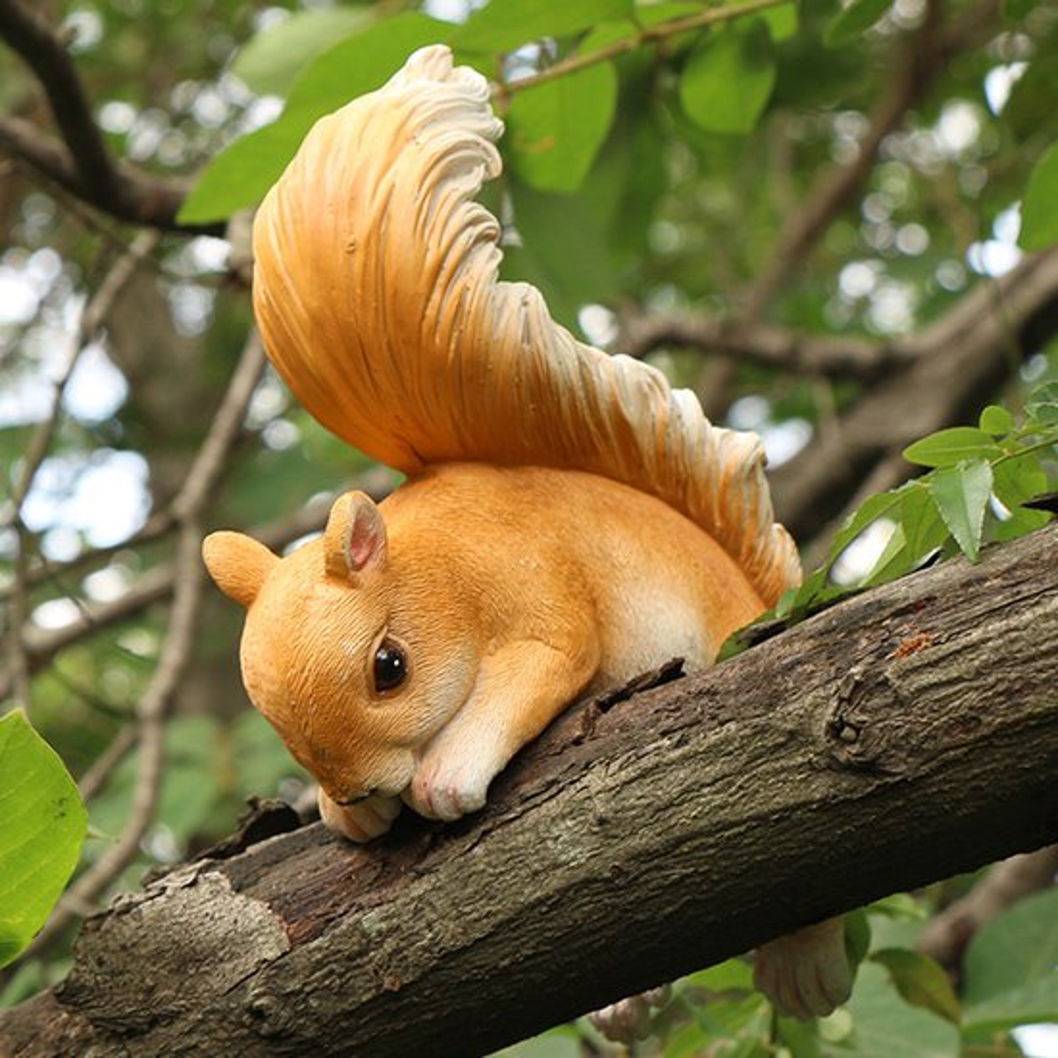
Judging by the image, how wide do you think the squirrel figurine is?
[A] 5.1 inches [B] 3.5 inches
[A] 5.1 inches
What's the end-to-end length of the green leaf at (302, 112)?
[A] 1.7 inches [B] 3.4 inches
[B] 3.4 inches
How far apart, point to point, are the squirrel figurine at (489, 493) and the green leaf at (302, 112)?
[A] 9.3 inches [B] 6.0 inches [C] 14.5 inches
[B] 6.0 inches
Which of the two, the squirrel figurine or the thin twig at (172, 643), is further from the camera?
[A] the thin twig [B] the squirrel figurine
[A] the thin twig
